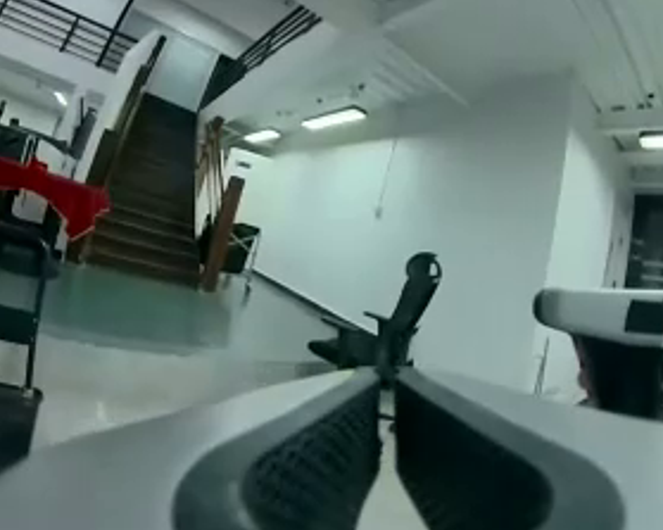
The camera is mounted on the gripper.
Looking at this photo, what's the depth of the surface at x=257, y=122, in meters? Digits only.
5.77
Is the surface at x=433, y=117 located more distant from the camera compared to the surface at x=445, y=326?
Yes.
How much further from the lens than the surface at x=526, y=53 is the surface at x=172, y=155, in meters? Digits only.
3.31
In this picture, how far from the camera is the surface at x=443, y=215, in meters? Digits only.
2.98
